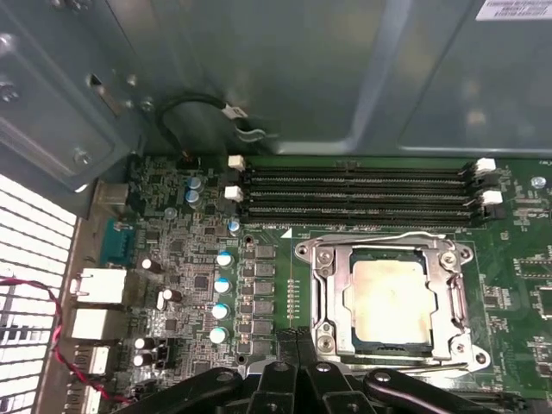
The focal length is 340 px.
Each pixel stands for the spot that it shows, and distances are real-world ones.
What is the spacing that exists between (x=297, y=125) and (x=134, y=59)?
9.2cm

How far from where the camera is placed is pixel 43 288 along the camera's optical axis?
0.147 meters

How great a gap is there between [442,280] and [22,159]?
0.208 meters

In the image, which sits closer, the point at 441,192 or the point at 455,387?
the point at 455,387

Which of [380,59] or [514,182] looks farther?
[514,182]

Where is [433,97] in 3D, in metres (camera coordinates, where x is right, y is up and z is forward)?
(0.079, 0.056, 0.168)

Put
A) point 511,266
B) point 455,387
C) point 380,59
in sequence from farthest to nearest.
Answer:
point 511,266
point 455,387
point 380,59

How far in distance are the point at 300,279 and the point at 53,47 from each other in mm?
154

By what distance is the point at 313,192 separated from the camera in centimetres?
21.1

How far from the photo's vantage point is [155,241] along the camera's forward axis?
0.677 ft

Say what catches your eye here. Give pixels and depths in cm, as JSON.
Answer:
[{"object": "cpu", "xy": [389, 297], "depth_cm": 18.3}]

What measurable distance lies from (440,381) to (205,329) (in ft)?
0.413

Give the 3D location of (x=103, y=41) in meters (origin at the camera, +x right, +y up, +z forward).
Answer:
(-0.069, 0.068, 0.137)

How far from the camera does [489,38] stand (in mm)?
134

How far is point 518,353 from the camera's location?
0.586ft

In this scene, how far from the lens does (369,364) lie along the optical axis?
177 millimetres

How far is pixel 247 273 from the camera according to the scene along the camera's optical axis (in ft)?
0.642

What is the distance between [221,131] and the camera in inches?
7.92
